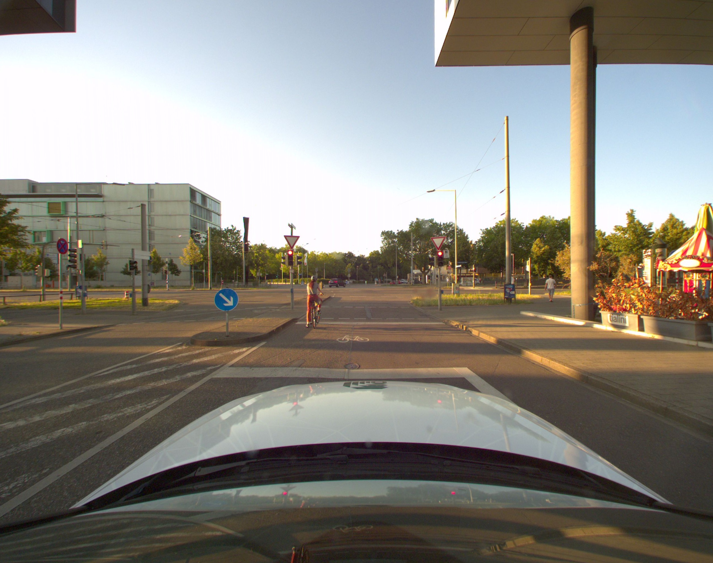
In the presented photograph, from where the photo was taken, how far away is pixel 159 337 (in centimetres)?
785

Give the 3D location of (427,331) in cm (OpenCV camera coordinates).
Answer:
(201, 158, 818)

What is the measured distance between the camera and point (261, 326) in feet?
27.8

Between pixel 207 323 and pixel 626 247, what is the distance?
31055mm

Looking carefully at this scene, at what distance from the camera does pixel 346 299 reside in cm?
2172

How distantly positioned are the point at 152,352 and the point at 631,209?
33002mm

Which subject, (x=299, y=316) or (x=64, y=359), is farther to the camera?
(x=299, y=316)

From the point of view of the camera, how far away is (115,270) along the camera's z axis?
68627 mm

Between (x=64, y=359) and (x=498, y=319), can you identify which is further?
(x=498, y=319)

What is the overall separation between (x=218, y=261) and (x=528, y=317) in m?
62.8

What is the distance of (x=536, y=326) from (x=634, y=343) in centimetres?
240

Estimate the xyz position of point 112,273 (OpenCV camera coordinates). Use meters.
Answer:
(-64.24, -1.56, 68.68)

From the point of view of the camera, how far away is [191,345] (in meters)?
6.55

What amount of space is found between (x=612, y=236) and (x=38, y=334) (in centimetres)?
3667

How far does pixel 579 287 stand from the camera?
930 centimetres

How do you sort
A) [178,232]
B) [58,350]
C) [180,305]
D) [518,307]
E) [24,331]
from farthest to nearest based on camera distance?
1. [178,232]
2. [180,305]
3. [518,307]
4. [24,331]
5. [58,350]

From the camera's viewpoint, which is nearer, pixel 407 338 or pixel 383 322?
pixel 407 338

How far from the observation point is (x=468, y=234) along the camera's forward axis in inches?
2319

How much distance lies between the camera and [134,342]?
7336mm

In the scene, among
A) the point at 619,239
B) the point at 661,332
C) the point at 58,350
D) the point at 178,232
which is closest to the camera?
the point at 661,332

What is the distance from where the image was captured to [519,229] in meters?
66.8

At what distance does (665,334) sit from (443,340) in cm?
489

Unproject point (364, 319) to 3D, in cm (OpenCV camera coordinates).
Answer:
(14, 162, 1121)
